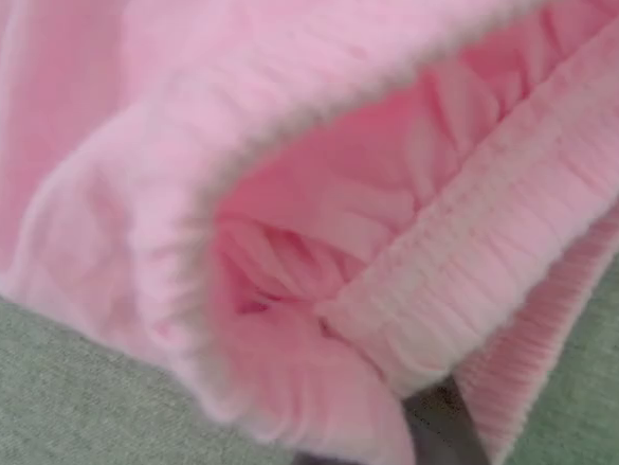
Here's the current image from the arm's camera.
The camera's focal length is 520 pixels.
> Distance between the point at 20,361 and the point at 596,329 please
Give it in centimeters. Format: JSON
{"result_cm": 13.9}
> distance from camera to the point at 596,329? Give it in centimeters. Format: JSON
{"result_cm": 9.0}
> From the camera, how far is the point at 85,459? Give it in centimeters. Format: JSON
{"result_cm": 13.1}
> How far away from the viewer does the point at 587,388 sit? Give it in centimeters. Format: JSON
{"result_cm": 8.9}
